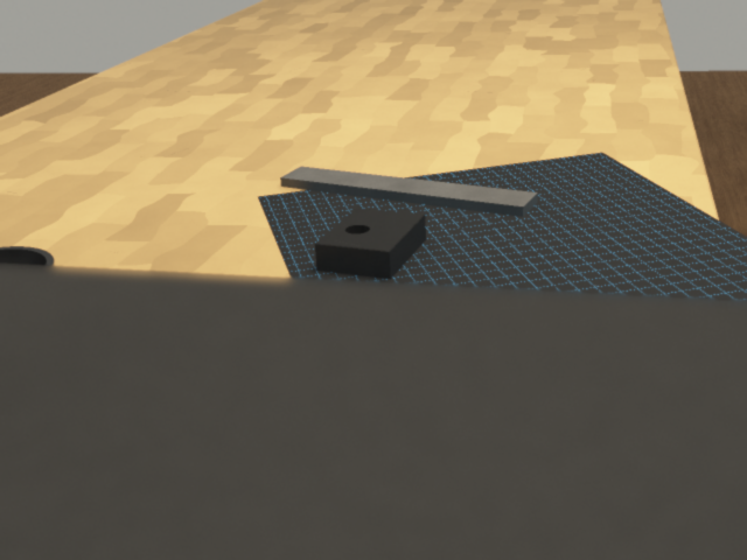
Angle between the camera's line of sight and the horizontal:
24°
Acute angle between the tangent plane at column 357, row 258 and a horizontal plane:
90°
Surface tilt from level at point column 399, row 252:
89°
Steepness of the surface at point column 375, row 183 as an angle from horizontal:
2°
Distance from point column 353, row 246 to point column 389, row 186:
6 inches
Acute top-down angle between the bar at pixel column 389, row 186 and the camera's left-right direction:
28°
